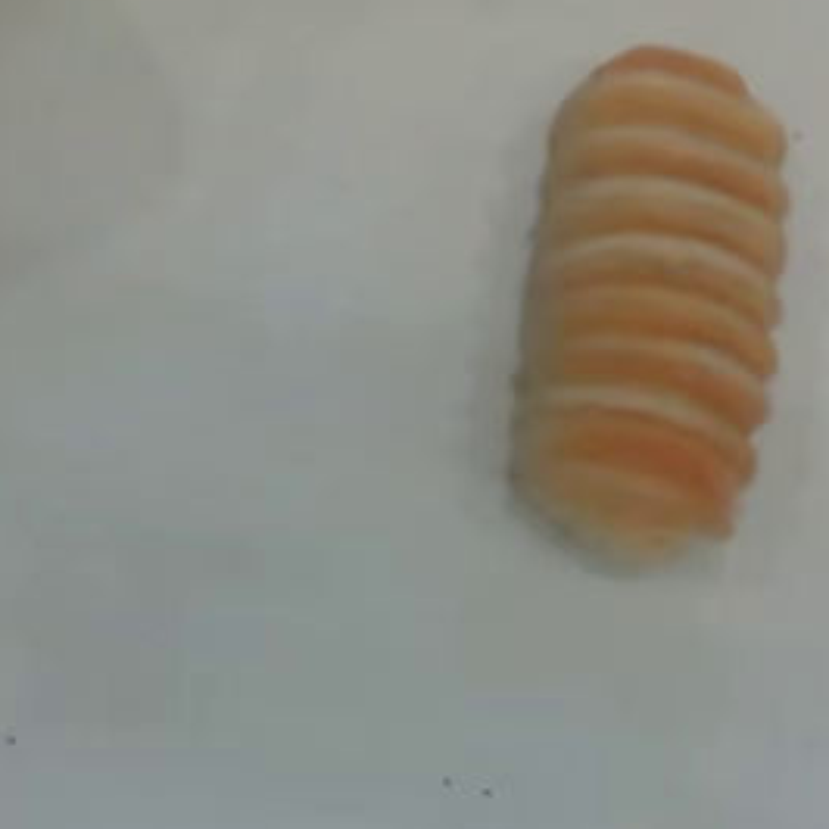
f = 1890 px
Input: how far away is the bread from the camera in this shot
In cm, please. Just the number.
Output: 46.2
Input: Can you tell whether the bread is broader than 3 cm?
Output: yes
